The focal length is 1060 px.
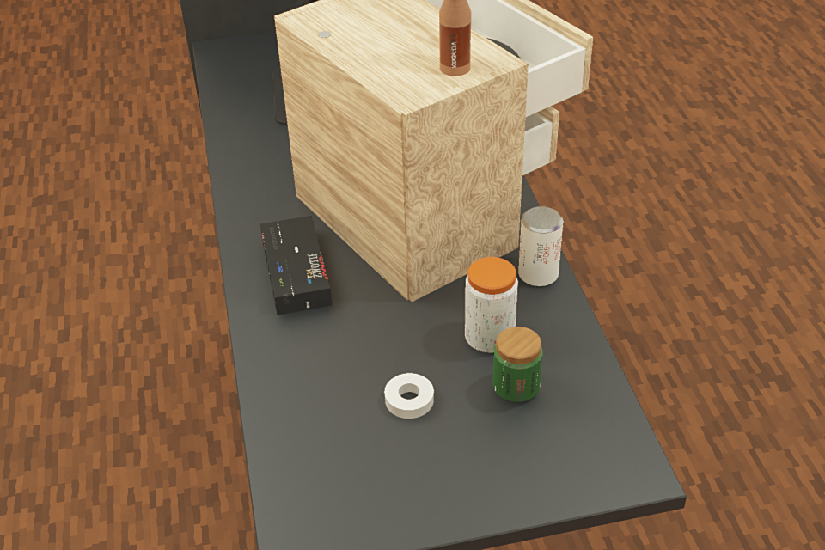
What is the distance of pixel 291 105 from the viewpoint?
5.895 ft

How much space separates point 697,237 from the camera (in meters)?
3.213

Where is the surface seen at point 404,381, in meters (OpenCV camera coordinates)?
(-0.012, 0.159, 1.574)

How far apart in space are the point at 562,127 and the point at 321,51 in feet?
7.059

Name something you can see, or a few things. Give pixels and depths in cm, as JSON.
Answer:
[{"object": "jar", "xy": [517, 364], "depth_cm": 151.1}]

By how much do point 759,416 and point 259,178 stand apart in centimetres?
145.8

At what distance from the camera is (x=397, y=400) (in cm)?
154.7

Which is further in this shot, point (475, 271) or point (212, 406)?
point (212, 406)

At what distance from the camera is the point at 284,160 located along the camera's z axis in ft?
6.678

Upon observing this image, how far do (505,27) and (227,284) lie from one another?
0.646m

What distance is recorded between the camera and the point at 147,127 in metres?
3.734

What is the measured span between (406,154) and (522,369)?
35.3cm

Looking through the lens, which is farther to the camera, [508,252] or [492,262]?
[508,252]

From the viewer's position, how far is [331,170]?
1.773 m

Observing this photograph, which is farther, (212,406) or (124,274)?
(124,274)

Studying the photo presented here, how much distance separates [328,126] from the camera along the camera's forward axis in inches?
67.31

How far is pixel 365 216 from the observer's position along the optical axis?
5.688 feet

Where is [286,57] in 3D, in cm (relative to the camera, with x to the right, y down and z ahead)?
(-20.6, -35.6, 173.4)
